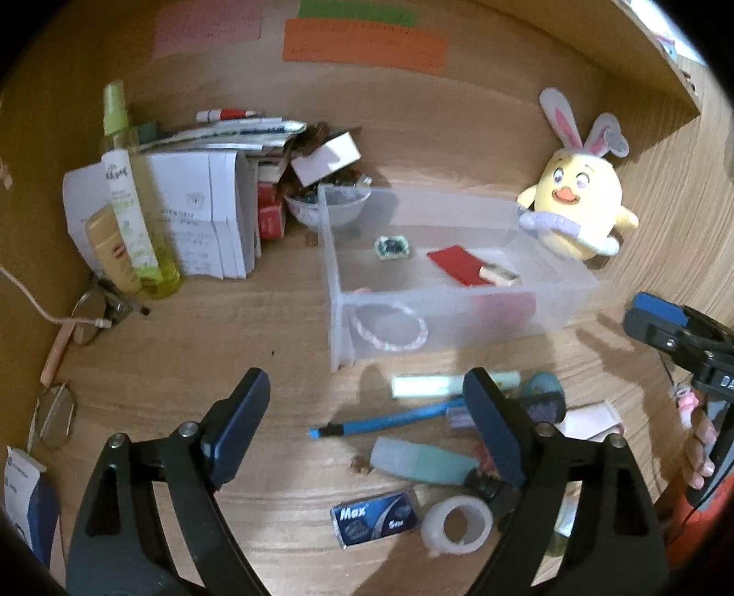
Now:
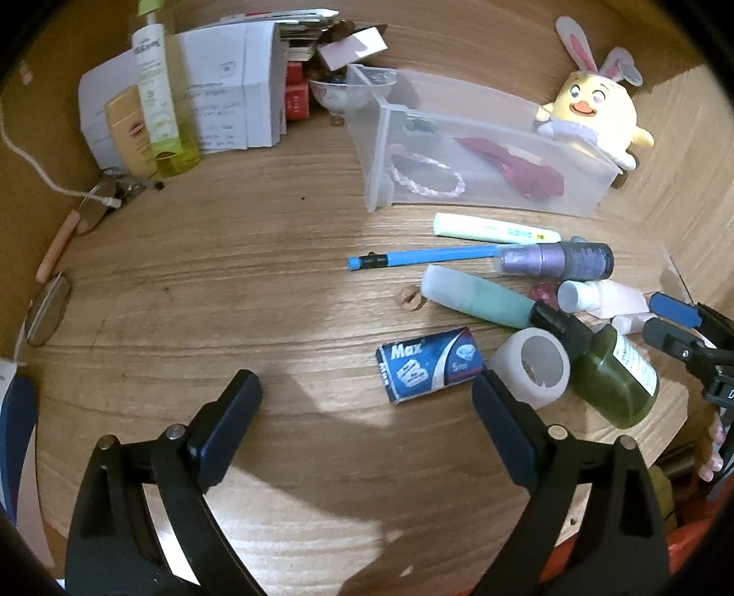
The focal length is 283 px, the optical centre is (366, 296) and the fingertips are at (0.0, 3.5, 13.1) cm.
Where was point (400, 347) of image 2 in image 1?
[348, 510]
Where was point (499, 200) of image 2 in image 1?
[463, 340]
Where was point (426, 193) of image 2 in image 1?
[387, 348]
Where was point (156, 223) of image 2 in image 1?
[144, 360]
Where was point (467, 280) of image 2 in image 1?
[410, 449]
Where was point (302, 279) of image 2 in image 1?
[270, 444]
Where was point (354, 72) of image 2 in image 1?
[322, 197]
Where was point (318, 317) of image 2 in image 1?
[284, 479]
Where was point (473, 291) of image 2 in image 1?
[415, 460]
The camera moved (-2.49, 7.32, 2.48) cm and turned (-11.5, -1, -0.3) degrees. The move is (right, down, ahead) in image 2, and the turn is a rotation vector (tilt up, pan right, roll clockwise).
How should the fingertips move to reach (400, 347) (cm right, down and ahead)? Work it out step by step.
Same point in image 1: (348, 510)
Lens distortion: too large to triangulate
Depth: about 12.7 cm
Right of the camera = (x - centre x) * depth / focal length = (400 - 366) * 12.7 / 283 = 1.5 cm
Down from the camera = (y - centre y) * depth / focal length = (347 - 296) * 12.7 / 283 = 2.3 cm
Offset = (right, down, depth) - fingertips = (1.5, 2.3, 12.7) - (0.0, 3.5, 13.1) = (1.5, -1.2, -0.4) cm
Would the fingertips close on that exact spot? maybe
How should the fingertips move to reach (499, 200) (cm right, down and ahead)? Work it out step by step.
Same point in image 1: (463, 340)
Lens distortion: too large to triangulate
Depth: about 20.6 cm
Right of the camera: about 11.0 cm
Down from the camera: about -8.0 cm
Offset = (right, down, depth) - fingertips = (11.0, -8.0, 20.6) - (0.0, 3.5, 13.1) = (11.0, -11.5, 7.5) cm
Would the fingertips close on that exact spot? no
